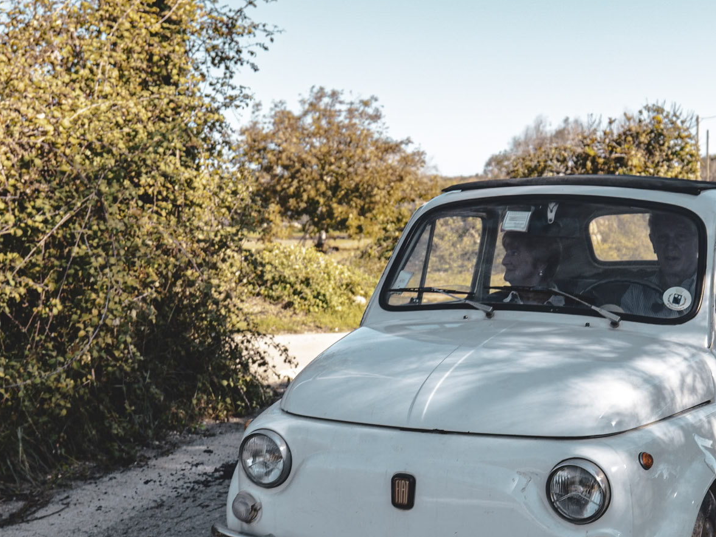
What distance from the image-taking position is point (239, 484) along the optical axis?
3.86 metres

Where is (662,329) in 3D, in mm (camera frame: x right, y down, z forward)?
(1281, 254, 4204)

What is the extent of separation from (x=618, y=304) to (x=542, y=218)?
0.61m

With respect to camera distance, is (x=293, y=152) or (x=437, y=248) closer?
(x=437, y=248)

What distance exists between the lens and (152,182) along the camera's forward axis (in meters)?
7.77

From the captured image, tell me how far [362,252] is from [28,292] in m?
13.8

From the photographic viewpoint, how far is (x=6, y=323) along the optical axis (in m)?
7.24

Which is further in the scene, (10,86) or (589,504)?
(10,86)

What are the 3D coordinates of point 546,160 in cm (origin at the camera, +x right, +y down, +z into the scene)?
(270, -155, 1456)

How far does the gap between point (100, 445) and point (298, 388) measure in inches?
148

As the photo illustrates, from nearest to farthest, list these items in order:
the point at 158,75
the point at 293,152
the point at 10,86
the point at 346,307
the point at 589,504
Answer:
the point at 589,504, the point at 10,86, the point at 158,75, the point at 346,307, the point at 293,152

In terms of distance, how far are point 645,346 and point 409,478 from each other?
1186 mm

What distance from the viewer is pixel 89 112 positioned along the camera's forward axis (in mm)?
7323

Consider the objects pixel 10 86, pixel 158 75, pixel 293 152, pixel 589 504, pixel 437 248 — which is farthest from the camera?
pixel 293 152

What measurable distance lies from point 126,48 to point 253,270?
2.02 meters

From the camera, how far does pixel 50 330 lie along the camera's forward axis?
7279 mm

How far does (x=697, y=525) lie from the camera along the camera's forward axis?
11.4 ft

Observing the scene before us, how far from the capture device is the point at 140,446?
7.61m

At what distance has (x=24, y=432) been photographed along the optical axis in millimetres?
6815

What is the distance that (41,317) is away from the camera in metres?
7.32

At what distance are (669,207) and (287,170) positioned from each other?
21.0 metres

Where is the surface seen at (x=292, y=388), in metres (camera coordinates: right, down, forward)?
(-0.25, 0.47, 4.00)

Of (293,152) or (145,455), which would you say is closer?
(145,455)
